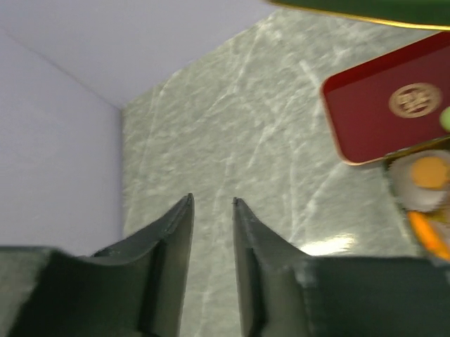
- A curtain is lowered over the photo from its top edge. Which of the smaller orange round at (430,170) or the green round at (444,119) gets covered first? Return JSON.
- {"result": "the green round"}
- Pushing the smaller orange round at (430,170) from its left side in the image, would it travel toward the edge or the middle of the photo? Return JSON.
- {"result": "the edge"}
